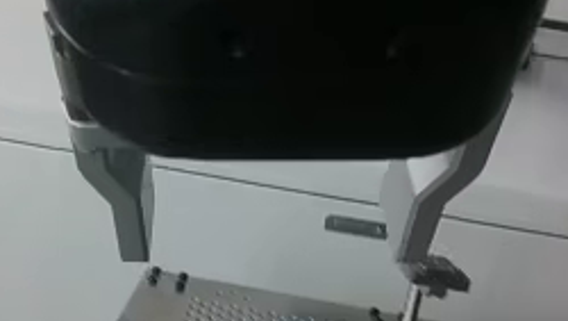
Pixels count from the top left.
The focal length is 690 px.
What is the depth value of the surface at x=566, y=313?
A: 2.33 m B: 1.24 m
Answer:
B
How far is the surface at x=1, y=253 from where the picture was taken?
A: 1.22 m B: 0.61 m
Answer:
A
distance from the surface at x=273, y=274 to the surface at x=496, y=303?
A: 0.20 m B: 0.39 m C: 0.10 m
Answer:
B
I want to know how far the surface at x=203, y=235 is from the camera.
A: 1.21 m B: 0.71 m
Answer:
A
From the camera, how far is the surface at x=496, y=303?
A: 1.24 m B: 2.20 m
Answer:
A
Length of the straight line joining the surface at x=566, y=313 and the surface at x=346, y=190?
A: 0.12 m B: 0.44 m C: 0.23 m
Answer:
B
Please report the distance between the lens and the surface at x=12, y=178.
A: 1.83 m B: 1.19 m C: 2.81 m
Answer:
B
